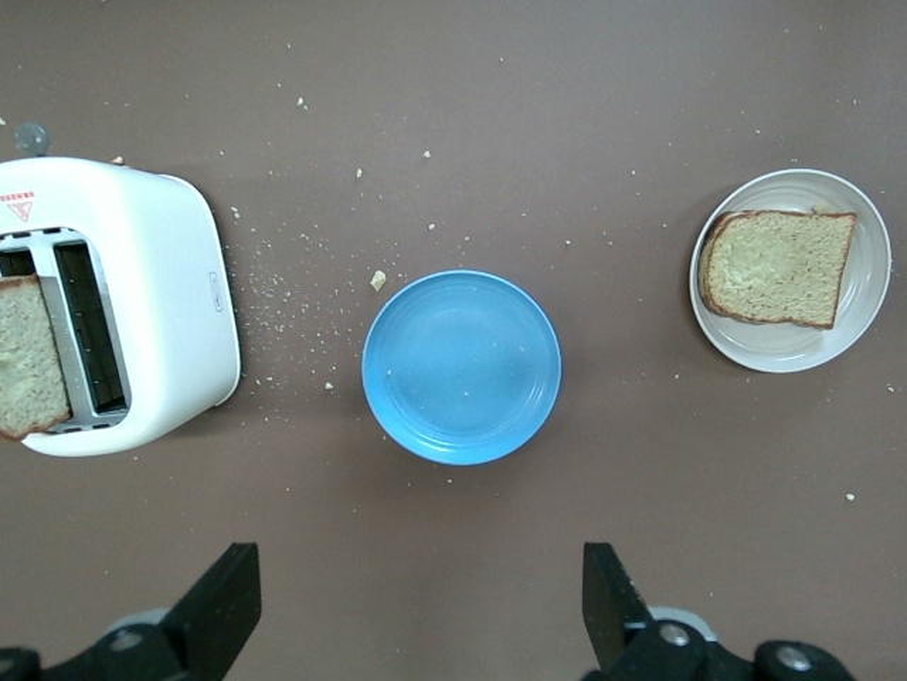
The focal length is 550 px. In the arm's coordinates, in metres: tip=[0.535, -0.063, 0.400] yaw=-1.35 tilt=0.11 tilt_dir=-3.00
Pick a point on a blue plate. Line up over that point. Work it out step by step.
Blue plate: pixel (461, 355)
Going straight down, the gripper lands at: (451, 329)
Gap right in the picture ≈ 0.009 m
Gap up in the picture ≈ -0.027 m
Picture right, in the arm's axes = (cos(yaw), sin(yaw)) = (cos(-1.35), sin(-1.35)) = (0.219, -0.976)
Picture up, in the arm's axes = (-sin(yaw), cos(yaw)) = (0.976, 0.219)
Move = gap right × picture right + gap up × picture up = 0.009 × (0.219, -0.976) + (-0.027) × (0.976, 0.219) = (-0.024, -0.015) m
Target = tip + move = (0.535, -0.063) + (-0.024, -0.015) = (0.511, -0.078) m
Distance to move = √((-0.024)² + (-0.015)²) = 0.028 m
Already lined up (within 0.02 m)? 0.028 ≥ 0.02, so no
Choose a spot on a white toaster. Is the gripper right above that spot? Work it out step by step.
White toaster: pixel (121, 244)
Going straight down, the gripper lands at: (451, 329)
Gap right in the picture ≈ -0.233 m
Gap up in the picture ≈ 0.092 m
Picture right, in the arm's axes = (cos(yaw), sin(yaw)) = (cos(-1.35), sin(-1.35)) = (0.219, -0.976)
Picture up, in the arm's axes = (-sin(yaw), cos(yaw)) = (0.976, 0.219)
Move = gap right × picture right + gap up × picture up = -0.233 × (0.219, -0.976) + 0.092 × (0.976, 0.219) = (0.039, 0.248) m
Target = tip + move = (0.535, -0.063) + (0.039, 0.248) = (0.574, 0.185) m
Distance to move = √(0.039² + 0.248²) = 0.251 m
Lined up (within 0.02 m)? 0.251 ≥ 0.02, so no
